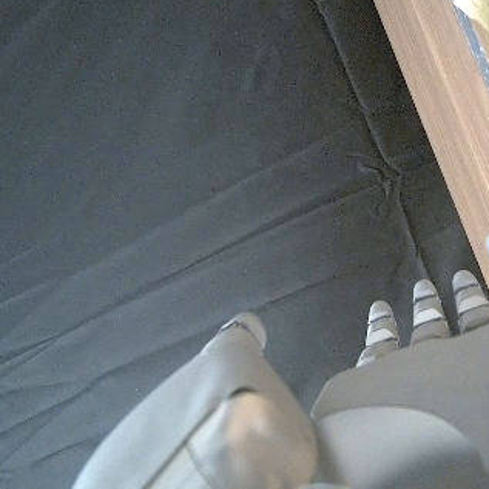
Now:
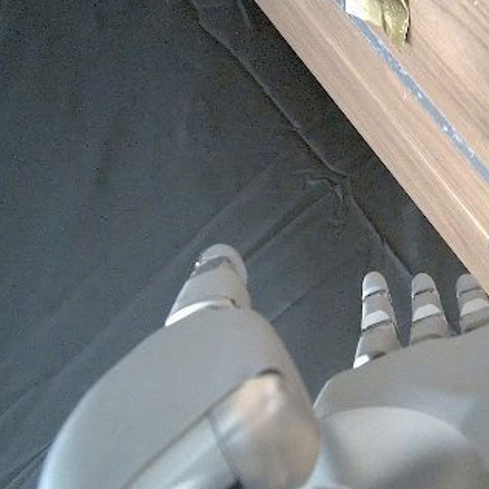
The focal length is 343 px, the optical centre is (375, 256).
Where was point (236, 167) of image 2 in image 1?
[292, 129]
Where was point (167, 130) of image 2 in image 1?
[234, 70]
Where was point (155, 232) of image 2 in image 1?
[196, 169]
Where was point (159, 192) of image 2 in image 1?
[211, 130]
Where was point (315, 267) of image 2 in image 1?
[341, 257]
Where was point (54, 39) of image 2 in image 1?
out of view
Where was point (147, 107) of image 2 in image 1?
[221, 40]
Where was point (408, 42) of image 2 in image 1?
out of view
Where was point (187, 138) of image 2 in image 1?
[252, 84]
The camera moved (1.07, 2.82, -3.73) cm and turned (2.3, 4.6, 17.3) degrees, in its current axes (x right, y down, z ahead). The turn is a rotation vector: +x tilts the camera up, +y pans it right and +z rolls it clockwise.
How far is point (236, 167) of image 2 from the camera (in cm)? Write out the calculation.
Match in image 1: (292, 129)
Lens distortion: small, but non-square pixels can throw off triangulation
Estimated depth ≈ 60.3 cm
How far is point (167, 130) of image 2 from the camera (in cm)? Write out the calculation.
Match in image 1: (234, 70)
Lens distortion: small, but non-square pixels can throw off triangulation
Estimated depth ≈ 61.8 cm
